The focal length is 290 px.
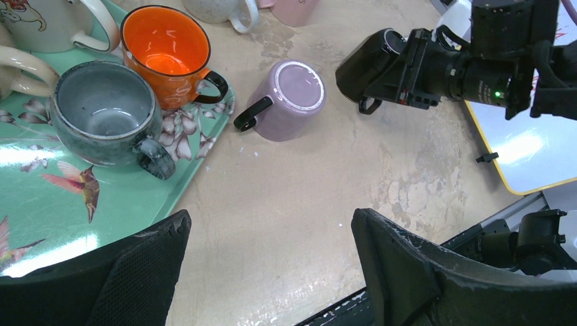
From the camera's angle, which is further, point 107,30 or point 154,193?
point 154,193

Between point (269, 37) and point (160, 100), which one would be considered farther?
point (269, 37)

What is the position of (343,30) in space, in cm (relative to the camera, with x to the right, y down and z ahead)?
(10.0, -26.6, 57.0)

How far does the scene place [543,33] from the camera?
0.272m

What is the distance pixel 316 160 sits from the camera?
0.455 m

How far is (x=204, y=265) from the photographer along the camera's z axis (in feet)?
1.129

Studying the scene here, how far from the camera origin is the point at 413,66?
0.383 metres

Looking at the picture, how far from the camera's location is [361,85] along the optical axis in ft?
1.563

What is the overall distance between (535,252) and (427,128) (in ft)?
0.915

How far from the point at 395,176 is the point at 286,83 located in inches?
10.81

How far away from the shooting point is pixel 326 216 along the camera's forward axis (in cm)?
43.6

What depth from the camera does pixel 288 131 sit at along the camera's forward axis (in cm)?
40.4

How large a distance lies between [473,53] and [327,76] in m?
0.247

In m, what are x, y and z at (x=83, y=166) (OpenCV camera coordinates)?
(-0.227, 0.001, 0.314)

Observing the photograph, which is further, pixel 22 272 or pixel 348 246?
pixel 348 246

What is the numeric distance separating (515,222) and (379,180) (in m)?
0.380

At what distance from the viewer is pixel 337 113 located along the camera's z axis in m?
0.502

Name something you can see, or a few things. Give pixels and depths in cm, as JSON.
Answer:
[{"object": "black mug", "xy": [375, 64], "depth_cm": 43.9}]
